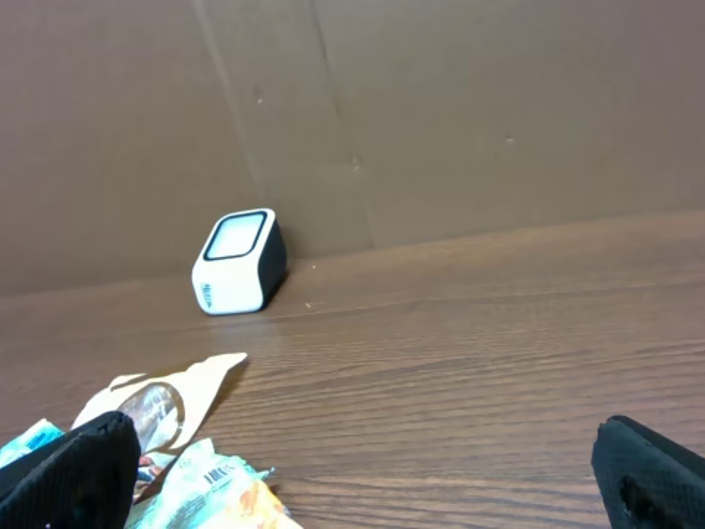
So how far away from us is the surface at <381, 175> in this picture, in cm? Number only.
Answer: 62.3
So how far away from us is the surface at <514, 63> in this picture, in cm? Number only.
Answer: 52.3
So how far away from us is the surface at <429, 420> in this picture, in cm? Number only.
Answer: 34.8
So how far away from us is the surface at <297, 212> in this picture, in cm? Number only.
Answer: 67.7
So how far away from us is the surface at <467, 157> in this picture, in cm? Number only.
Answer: 58.5
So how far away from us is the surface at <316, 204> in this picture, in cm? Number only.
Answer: 66.5
